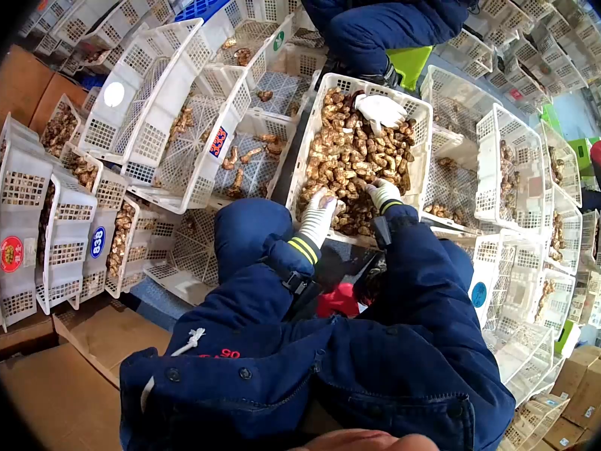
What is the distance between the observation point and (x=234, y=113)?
656 mm

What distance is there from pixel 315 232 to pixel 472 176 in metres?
0.936

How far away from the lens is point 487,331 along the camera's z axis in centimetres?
69.0

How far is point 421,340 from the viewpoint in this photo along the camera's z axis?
0.692ft

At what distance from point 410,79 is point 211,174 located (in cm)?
98.4

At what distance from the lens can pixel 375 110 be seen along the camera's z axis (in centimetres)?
59.8

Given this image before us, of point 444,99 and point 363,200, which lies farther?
point 444,99

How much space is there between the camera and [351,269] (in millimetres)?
889

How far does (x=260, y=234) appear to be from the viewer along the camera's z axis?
0.460 metres

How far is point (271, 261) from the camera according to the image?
1.354ft

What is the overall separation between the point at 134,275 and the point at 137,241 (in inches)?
6.61

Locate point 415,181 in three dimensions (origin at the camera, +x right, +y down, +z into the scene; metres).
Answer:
(0.337, -0.129, 0.611)

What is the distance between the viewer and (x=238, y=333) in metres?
0.266

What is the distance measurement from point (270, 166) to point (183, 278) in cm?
58.9

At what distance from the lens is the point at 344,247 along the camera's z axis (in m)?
0.897

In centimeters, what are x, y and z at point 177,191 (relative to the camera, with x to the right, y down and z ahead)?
(-45.5, -12.2, 75.4)

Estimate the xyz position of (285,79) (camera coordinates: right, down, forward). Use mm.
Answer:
(-82, -682, 922)

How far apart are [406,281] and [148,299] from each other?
1.140 meters

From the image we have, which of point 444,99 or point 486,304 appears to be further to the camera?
point 444,99

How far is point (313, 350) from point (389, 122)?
65.9 centimetres
